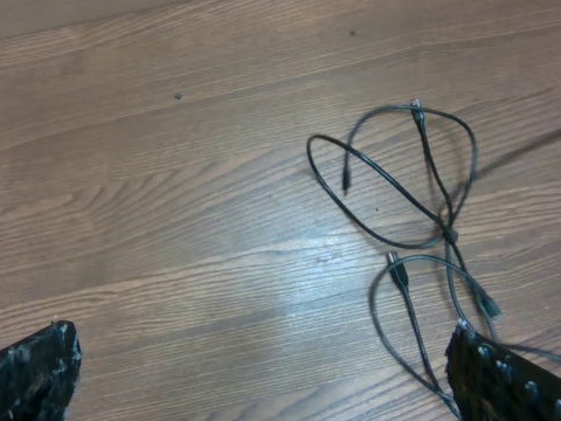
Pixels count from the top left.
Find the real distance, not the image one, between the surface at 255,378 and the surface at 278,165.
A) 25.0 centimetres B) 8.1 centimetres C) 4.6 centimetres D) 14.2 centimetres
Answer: A)
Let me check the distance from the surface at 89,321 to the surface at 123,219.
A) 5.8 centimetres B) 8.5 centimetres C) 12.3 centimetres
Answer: C)
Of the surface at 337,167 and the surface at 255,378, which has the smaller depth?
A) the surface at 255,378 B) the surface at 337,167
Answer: A)
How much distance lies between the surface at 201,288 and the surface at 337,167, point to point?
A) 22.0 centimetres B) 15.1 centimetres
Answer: A)
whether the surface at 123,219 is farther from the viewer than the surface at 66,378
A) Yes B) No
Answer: A)
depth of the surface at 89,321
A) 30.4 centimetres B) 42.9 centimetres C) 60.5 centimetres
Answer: B)
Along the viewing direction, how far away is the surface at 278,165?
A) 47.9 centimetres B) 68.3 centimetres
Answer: A)
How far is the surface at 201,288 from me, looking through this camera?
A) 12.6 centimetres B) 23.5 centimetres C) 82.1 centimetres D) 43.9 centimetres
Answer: D)
